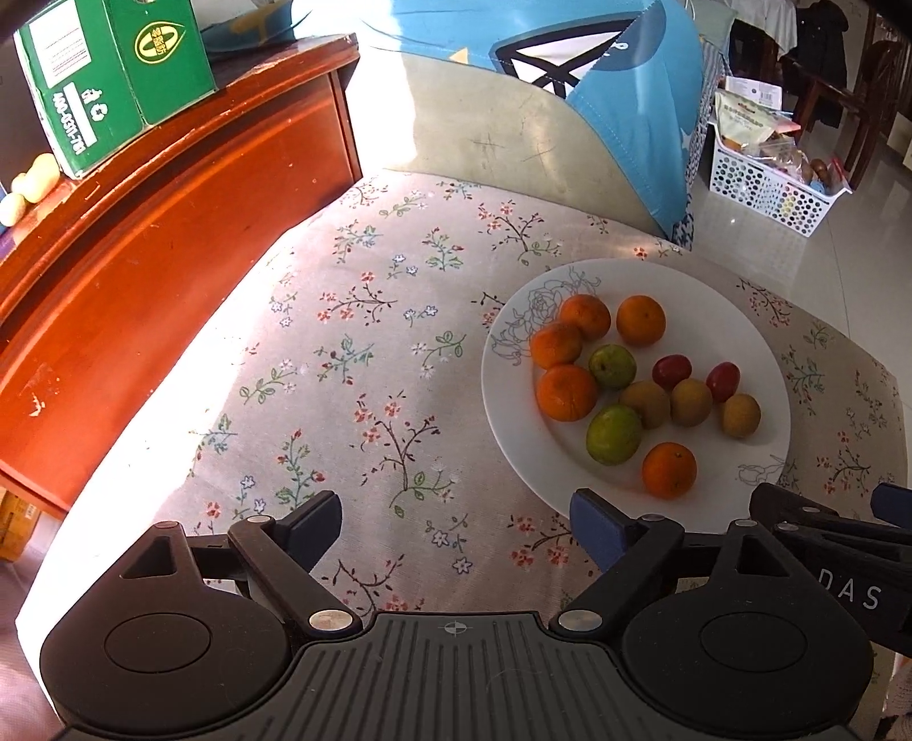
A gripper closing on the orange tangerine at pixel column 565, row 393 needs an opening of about 1.4 inches.
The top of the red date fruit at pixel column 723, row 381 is 0.9 inches above the work surface.
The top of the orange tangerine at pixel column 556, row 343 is 1.3 inches above the work surface.
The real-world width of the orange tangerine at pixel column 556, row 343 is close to 1.2 inches.
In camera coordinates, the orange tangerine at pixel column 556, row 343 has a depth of 9.3 inches.
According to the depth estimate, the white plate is 8.8 inches from the camera.
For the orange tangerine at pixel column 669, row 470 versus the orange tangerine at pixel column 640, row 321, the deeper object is the orange tangerine at pixel column 640, row 321.
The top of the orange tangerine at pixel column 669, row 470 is 1.2 inches above the work surface.
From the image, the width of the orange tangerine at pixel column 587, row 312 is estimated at 1.2 inches.
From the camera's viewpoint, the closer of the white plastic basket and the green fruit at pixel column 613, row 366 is the green fruit.
